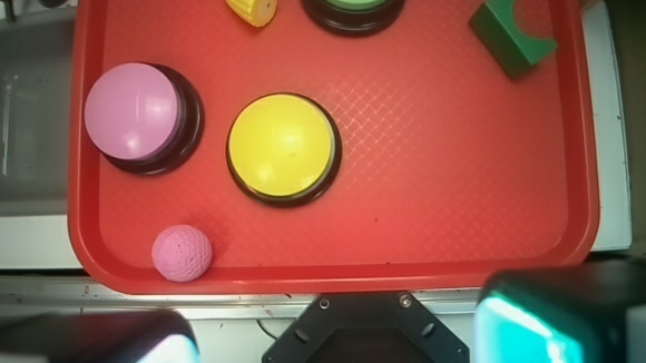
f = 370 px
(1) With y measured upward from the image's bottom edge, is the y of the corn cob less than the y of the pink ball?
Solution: no
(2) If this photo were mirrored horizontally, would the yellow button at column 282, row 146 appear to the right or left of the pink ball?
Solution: left
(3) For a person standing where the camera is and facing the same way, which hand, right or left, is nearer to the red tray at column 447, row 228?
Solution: right
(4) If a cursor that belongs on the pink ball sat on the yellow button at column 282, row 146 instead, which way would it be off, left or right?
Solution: right
